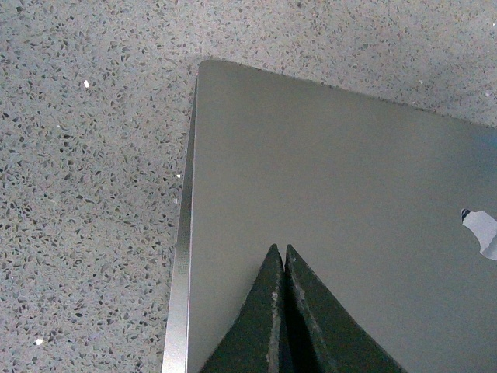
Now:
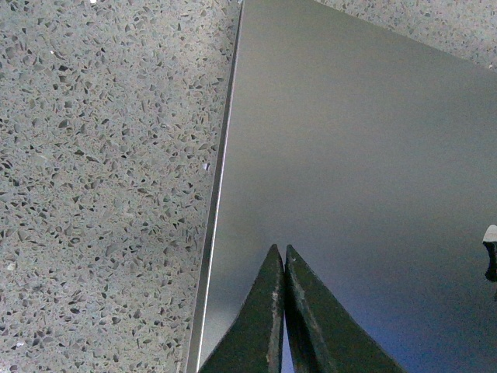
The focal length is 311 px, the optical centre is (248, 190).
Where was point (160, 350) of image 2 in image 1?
[144, 344]
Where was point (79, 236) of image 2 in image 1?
[81, 258]
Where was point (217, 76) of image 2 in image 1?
[182, 132]
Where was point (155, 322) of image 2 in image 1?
[140, 322]
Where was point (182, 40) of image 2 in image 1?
[154, 108]
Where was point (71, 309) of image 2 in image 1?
[76, 314]
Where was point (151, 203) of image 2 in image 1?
[134, 231]
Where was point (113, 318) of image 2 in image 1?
[108, 320]
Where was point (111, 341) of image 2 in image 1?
[106, 337]
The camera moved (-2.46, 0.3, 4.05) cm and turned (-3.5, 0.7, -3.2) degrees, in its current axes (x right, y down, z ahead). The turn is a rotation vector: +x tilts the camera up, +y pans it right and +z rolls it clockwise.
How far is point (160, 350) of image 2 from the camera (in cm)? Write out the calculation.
Same point in image 1: (144, 344)
Lens distortion: small
Without the rotation = (144, 344) rotated by (3.5, -0.7, 3.2) degrees = (135, 316)
Parallax in y = 316 − 350 = -34 px
Pixels from centre = 316 − 190 = 126 px
Depth = (focal length × move down − pixels from centre × move ahead) ÷ parallax = (311 × 0.3 − 126 × 4.05) ÷ (-34) = (93.3 − 510.3) ÷ (-34) = -417 ÷ (-34) = 12.3 cm
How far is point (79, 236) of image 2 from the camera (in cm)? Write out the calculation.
Same point in image 1: (81, 258)
Lens distortion: small
Without the rotation = (81, 258) rotated by (3.5, -0.7, 3.2) degrees = (75, 229)
Parallax in y = 229 − 236 = -7 px, too small to triangulate
Estimated depth ≈ 11.4 cm
